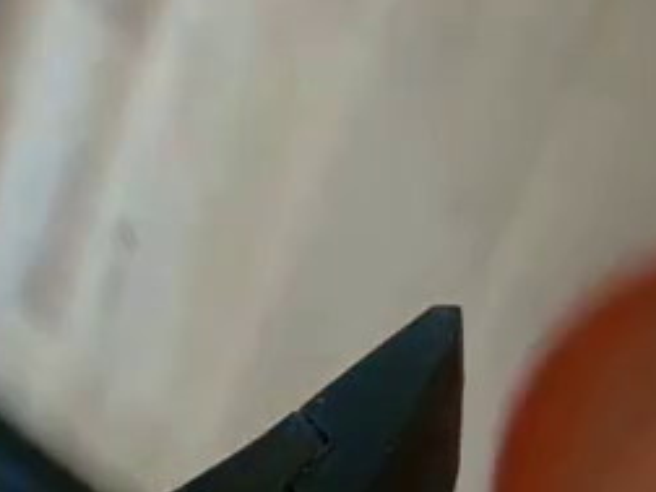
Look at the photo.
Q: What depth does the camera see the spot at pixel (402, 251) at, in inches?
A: 11.9
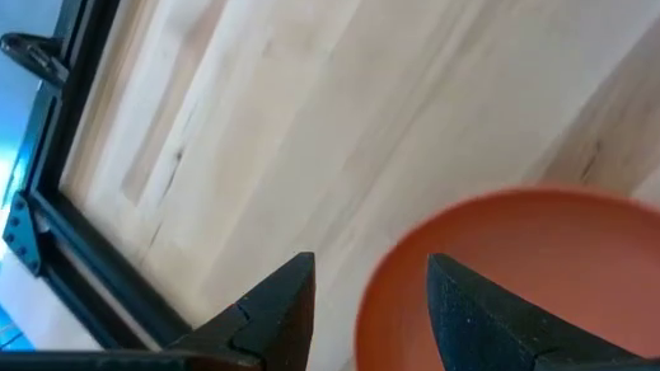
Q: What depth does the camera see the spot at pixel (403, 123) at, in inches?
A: 9.6
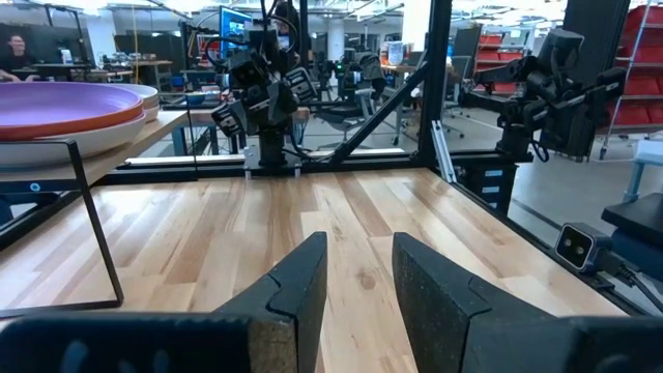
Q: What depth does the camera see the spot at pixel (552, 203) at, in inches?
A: 93.5
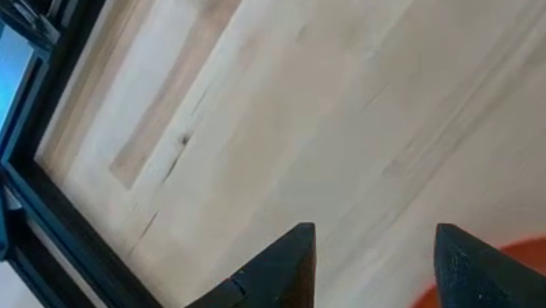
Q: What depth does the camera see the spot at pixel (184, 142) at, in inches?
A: 12.4
